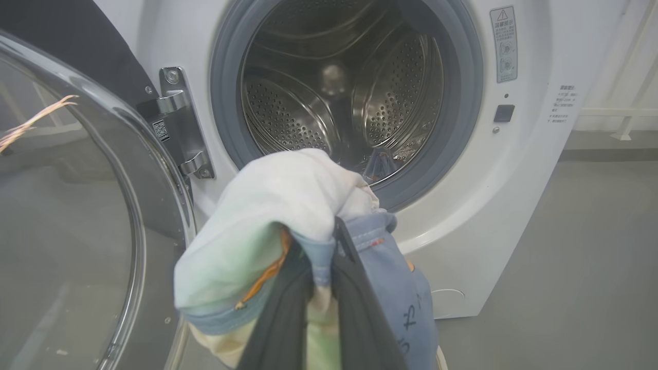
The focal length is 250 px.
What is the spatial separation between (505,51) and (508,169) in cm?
15.9

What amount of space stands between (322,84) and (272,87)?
12.9 centimetres

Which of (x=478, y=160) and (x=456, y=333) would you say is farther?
(x=456, y=333)

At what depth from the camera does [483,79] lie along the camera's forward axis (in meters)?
0.303

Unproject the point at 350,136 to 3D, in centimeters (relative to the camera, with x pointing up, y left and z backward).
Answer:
(11.9, -6.4, -72.0)

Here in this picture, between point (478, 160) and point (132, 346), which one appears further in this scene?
point (478, 160)

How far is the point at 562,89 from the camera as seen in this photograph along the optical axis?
0.953 feet

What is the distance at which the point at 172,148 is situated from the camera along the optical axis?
0.279 metres

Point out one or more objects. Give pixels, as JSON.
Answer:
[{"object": "washing machine door", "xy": [67, 205]}]

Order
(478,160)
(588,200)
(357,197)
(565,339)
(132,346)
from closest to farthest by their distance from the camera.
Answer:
1. (357,197)
2. (132,346)
3. (478,160)
4. (565,339)
5. (588,200)

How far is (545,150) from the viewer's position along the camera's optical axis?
13.08 inches

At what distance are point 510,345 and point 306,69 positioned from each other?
0.760 metres

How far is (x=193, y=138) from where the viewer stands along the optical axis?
1.035 feet

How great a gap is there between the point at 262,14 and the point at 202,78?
0.100 meters

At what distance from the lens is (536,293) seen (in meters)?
0.597

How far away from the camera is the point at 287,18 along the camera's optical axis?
55.4 cm

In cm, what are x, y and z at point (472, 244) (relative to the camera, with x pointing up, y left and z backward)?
(-10.9, -24.0, -41.6)

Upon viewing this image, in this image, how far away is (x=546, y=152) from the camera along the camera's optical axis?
334 millimetres
